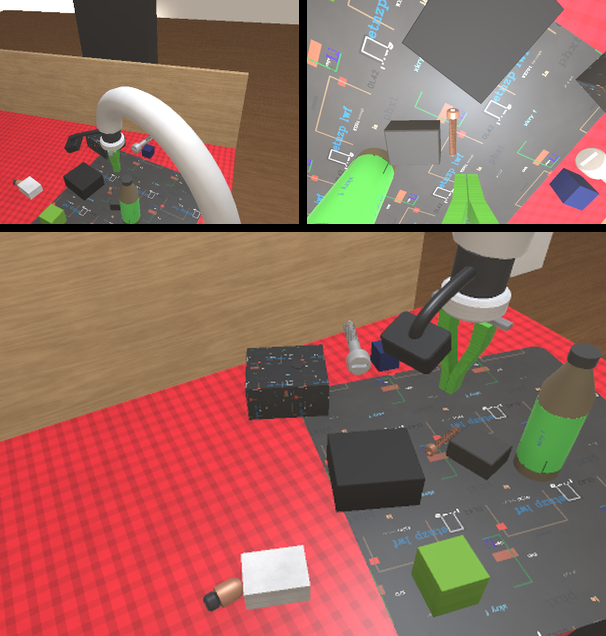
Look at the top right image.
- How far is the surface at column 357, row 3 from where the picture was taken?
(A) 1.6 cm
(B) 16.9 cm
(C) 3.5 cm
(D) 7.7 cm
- B
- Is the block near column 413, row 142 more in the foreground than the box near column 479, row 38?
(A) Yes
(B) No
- B
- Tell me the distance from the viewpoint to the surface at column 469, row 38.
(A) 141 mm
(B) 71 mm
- A
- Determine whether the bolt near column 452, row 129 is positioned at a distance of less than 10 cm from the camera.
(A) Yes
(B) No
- B
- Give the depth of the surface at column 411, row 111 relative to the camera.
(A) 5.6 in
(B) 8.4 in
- B
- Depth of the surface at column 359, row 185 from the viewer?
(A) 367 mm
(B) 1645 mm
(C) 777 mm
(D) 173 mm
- D
